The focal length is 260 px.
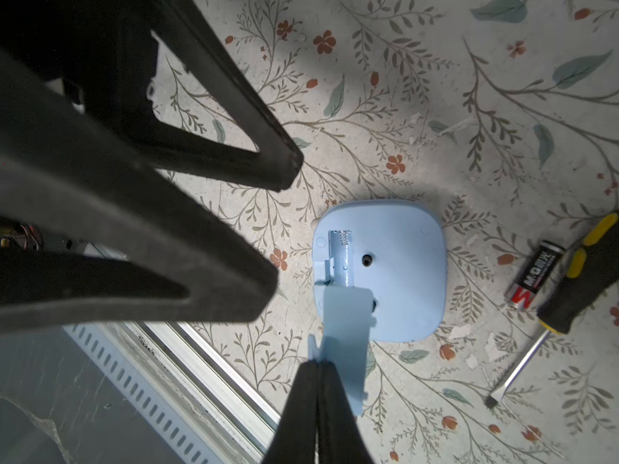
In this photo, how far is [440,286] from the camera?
16.5 centimetres

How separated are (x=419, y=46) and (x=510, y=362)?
0.760ft

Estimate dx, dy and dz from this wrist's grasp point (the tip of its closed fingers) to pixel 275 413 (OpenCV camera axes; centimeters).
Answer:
(-3.7, 11.7, 16.4)

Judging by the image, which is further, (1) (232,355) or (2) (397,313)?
(1) (232,355)

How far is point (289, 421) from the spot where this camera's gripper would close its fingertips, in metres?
0.030

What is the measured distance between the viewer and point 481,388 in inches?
7.96

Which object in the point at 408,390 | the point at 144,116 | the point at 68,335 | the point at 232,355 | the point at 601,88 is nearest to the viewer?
the point at 144,116

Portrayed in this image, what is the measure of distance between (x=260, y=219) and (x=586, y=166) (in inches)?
9.56

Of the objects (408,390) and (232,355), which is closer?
(408,390)

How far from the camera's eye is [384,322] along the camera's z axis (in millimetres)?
177

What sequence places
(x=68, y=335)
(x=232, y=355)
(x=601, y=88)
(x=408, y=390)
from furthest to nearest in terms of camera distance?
(x=68, y=335) > (x=232, y=355) > (x=408, y=390) > (x=601, y=88)

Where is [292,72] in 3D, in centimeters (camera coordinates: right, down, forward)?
(-1.4, -12.2, 21.3)

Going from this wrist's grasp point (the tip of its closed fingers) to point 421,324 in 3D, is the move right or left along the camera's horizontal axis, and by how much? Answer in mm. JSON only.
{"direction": "right", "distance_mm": 70}

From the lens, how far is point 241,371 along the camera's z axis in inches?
10.42

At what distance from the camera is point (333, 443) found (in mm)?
61

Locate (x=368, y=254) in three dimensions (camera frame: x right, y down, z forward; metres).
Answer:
(0.040, 0.014, 0.176)

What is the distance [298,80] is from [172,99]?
12.4 cm

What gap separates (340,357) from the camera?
9.2 cm

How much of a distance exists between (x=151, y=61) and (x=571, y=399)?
312 mm

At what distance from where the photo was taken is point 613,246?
0.489 ft

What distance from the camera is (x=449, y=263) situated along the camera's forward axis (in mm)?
198

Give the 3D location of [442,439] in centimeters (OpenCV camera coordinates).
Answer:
(11.2, 16.3, 21.7)

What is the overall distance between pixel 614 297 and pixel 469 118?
151mm

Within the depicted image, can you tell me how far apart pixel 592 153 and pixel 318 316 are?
22.7cm

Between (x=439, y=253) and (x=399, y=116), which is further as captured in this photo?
(x=399, y=116)

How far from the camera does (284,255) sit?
236 millimetres

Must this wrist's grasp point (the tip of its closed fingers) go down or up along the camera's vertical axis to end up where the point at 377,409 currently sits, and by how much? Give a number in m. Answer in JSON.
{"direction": "down", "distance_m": 0.097}
